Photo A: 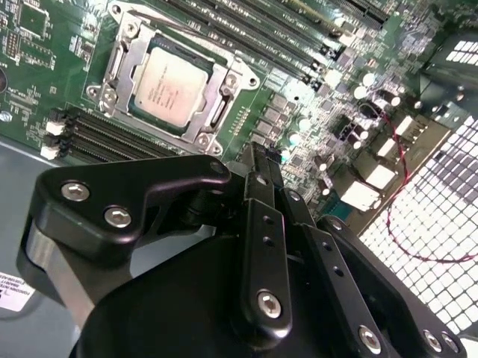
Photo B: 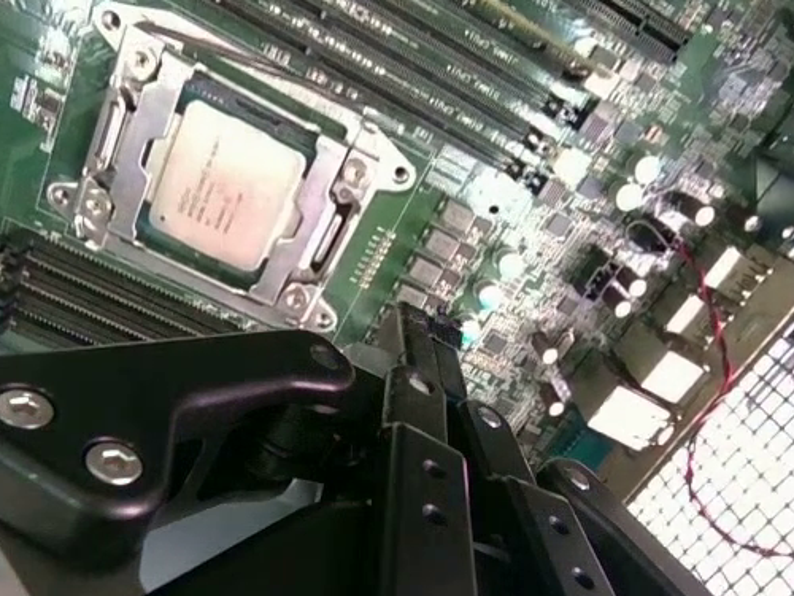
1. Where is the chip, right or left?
Left
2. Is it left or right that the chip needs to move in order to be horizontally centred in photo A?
Right
